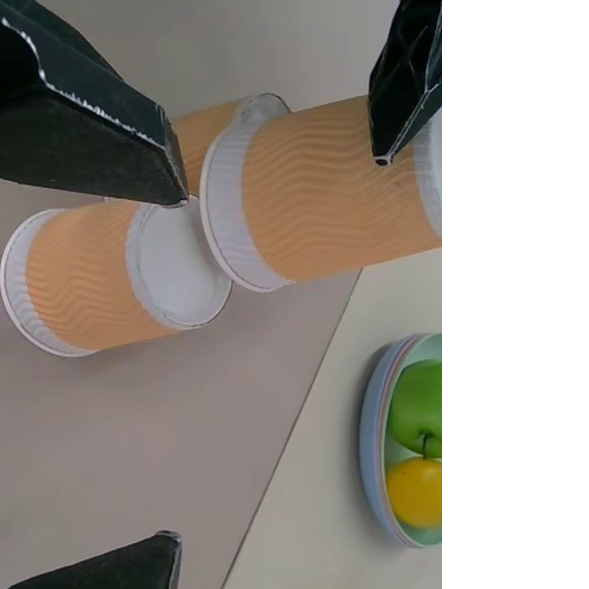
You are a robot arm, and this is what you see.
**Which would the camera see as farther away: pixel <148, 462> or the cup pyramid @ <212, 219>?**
Pixel <148, 462>.

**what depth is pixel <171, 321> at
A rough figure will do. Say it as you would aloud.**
Twenty centimetres.

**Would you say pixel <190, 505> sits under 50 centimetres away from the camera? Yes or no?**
Yes.

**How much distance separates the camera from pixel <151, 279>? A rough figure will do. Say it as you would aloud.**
Nineteen centimetres.

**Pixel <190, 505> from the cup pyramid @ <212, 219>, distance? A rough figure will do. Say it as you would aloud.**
Nineteen centimetres.

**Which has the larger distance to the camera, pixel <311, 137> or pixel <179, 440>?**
Pixel <179, 440>.

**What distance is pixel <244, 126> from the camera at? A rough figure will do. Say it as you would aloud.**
Twenty-two centimetres.

